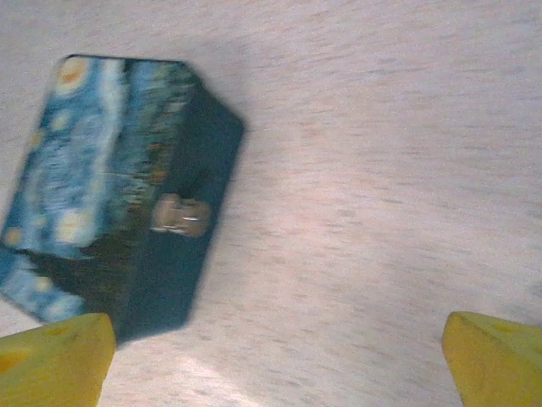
Does the gap between the lens and pixel (100, 237) exceed 10 centimeters? -> Yes.
Pixel (340, 127) is how far from the camera? -> About 22.5 centimeters.
Range to pixel (406, 265)? -> About 19.5 centimeters.
